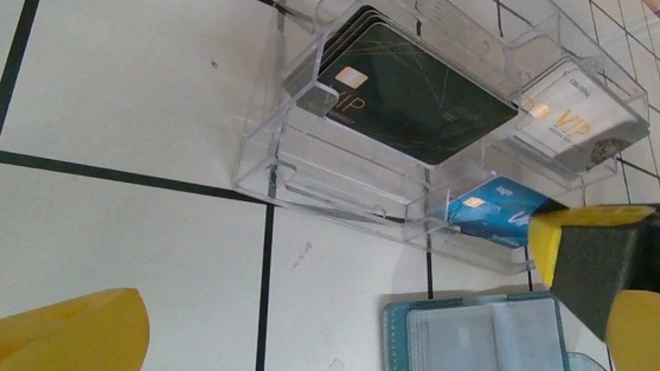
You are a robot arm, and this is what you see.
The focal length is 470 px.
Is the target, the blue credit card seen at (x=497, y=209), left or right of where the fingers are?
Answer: Right.
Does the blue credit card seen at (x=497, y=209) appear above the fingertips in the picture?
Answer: Yes.
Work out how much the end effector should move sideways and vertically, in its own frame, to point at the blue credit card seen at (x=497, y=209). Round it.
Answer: The gripper should go 7 centimeters right and 7 centimeters down.
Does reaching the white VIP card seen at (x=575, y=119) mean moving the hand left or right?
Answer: Right.
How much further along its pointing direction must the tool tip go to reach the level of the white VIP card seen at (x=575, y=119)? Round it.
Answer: Around 15 centimeters forward.
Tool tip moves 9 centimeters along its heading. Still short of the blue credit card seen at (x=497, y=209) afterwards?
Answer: yes
